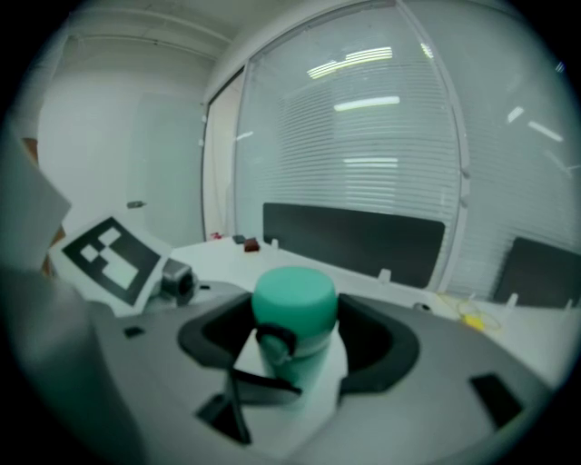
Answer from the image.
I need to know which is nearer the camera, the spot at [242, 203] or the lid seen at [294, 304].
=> the lid seen at [294, 304]
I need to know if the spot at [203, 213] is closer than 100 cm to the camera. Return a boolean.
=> false
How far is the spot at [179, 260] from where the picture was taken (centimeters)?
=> 53.8 cm
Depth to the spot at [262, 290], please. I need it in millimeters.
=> 77 mm
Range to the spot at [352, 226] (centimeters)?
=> 48.0 cm
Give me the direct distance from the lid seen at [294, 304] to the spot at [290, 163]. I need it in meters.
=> 0.695 m
